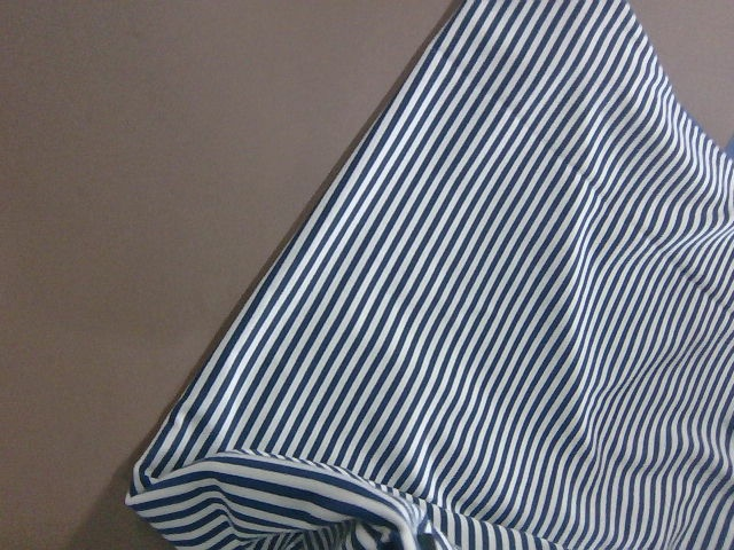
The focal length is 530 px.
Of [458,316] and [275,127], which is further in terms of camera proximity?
[458,316]

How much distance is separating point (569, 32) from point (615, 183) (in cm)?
10.5

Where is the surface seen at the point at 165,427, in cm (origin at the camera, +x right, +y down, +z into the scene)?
(-9.1, 6.8, 24.1)

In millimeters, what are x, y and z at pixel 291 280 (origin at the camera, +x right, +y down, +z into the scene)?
(-39, 1, 274)

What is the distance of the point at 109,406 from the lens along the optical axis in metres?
0.24

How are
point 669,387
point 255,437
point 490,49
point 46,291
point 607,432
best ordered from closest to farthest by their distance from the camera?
point 46,291 → point 255,437 → point 490,49 → point 607,432 → point 669,387

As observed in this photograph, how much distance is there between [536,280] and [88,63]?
27.3 cm

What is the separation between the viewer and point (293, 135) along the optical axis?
270mm

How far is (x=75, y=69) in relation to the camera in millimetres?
230

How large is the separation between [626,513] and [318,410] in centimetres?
23.8

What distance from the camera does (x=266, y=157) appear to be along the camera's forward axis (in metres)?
0.27

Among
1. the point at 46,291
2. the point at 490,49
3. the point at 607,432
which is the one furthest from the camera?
the point at 607,432

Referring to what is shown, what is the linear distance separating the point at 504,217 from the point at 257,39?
176 millimetres

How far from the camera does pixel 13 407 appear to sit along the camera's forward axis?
224 mm

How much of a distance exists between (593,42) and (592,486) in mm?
291

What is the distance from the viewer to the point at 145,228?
0.24 m

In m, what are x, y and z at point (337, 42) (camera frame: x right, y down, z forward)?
(-0.016, -0.124, 0.280)

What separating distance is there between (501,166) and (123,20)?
219mm

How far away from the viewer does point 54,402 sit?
0.753 ft

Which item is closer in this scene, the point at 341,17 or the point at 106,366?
the point at 106,366

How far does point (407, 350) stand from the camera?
29.9cm

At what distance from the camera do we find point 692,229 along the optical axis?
1.343 ft

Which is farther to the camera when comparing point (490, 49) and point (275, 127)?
point (490, 49)
